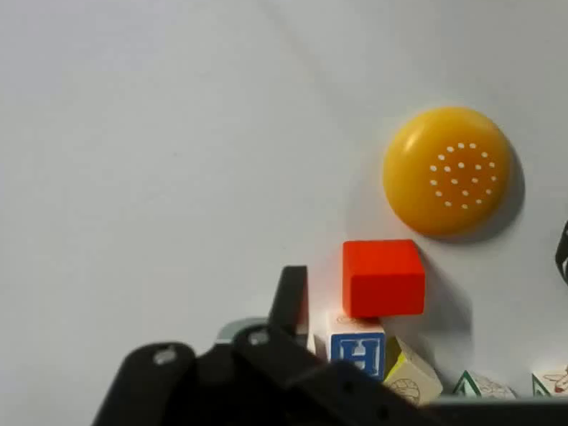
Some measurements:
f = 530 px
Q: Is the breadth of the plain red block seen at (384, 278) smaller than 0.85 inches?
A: No.
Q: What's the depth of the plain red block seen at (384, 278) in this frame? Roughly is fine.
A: The plain red block seen at (384, 278) sits about 11 inches away.
